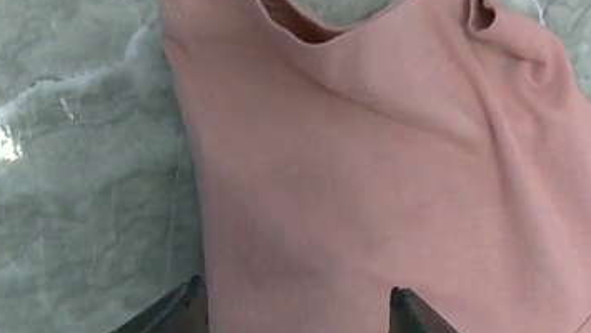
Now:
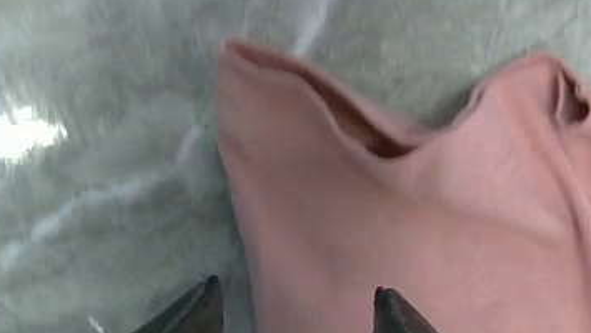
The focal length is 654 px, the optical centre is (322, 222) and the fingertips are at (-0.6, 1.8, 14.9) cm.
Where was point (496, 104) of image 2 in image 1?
[415, 15]
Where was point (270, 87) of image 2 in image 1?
out of view
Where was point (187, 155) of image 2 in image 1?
[134, 52]
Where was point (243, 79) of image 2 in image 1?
out of view
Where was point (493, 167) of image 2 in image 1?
[413, 70]
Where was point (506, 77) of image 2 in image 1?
out of view
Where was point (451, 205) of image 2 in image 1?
[377, 106]
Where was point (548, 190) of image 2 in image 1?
[465, 96]
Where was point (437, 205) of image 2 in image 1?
[363, 105]
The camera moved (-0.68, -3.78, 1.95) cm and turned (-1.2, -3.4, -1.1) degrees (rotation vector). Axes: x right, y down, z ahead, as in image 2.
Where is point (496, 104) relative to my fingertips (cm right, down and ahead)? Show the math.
In image 1: (415, 15)
Lens distortion: small
Without the rotation = (415, 15) rotated by (1.2, 3.4, 1.1) degrees = (460, 0)
Shift in y = 0 − 104 = -104 px
Pixels from centre = 0 − 222 = -222 px
Depth = (focal length × move down − pixels from centre × move ahead) ÷ shift = (654 × (-3.78) − (-222) × 1.95) ÷ (-104) = (-2472.12 − (-432.9)) ÷ (-104) = -2039.22 ÷ (-104) = 19.6 cm
Right of the camera = (x − centre x) × depth ÷ focal length = (496 − 322) × 19.6 ÷ 654 = 5.2 cm
Down from the camera = (y − centre y) × depth ÷ focal length = (104 − 222) × 19.6 ÷ 654 = -3.5 cm
Offset = (right, down, depth) − fingertips = (5.2, -3.5, 19.6) − (-0.6, 1.8, 14.9) = (5.8, -5.3, 4.7) cm
Between the fingers? no
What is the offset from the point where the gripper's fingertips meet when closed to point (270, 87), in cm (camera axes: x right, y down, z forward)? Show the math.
In image 1: out of view, so can't triangulate
Depth by eye ≈ 16.3 cm
Right of the camera = (x − centre x) × depth ÷ focal length = (270 − 322) × 16.3 ÷ 654 = -1.3 cm
Down from the camera = (y − centre y) × depth ÷ focal length = (87 − 222) × 16.3 ÷ 654 = -3.4 cm
Offset = (right, down, depth) − fingertips = (-1.3, -3.4, 16.3) − (-0.6, 1.8, 14.9) = (-0.7, -5.2, 1.4) cm
Between the fingers? no
